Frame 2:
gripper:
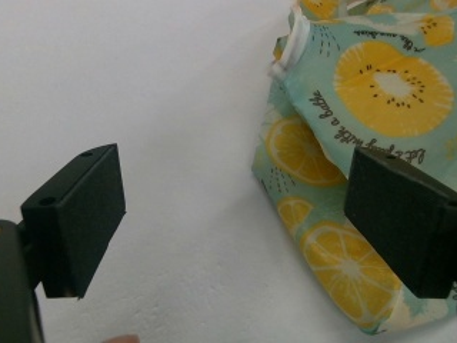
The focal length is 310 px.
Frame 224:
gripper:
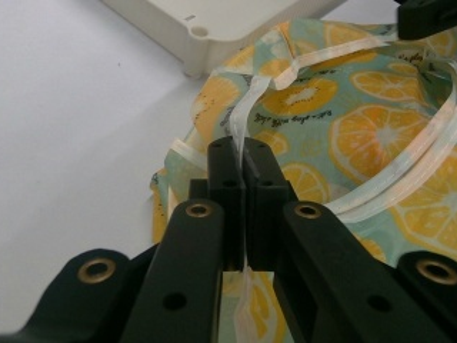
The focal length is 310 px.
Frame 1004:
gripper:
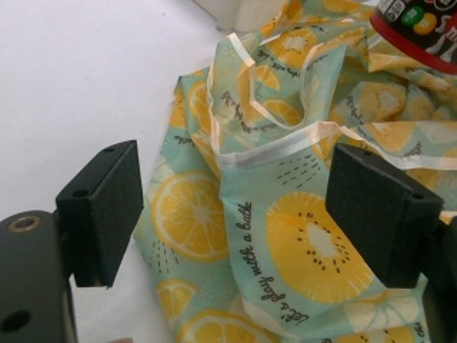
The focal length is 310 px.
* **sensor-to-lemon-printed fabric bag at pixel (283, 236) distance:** 125 mm
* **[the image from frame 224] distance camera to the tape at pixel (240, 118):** 138 mm
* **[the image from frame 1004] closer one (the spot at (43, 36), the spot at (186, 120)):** the spot at (186, 120)
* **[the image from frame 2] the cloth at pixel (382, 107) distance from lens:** 130 mm
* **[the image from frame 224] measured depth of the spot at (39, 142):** 188 mm
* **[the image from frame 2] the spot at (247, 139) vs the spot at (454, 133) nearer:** the spot at (454, 133)
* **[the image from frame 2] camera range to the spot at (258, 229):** 170 mm
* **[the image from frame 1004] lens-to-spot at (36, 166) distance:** 172 mm
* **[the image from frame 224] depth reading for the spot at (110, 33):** 255 mm
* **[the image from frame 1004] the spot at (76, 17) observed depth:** 257 mm
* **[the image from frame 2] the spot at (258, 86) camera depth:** 234 mm
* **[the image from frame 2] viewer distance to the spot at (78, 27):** 260 mm
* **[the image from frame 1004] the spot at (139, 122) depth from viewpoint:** 208 mm
